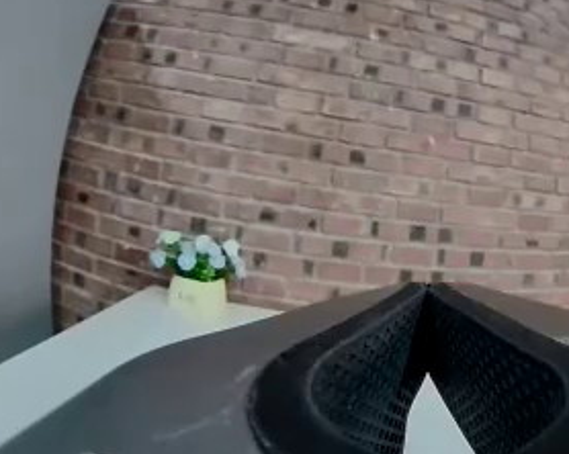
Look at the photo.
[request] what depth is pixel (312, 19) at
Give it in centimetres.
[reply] 72.3 centimetres
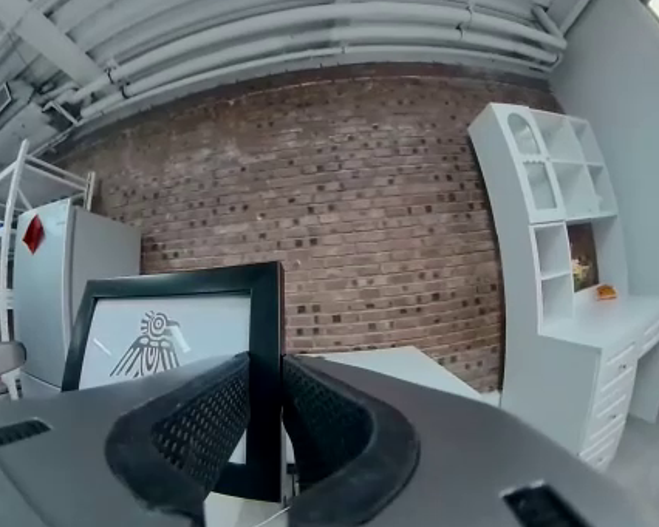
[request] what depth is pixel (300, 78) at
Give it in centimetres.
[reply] 129.6 centimetres
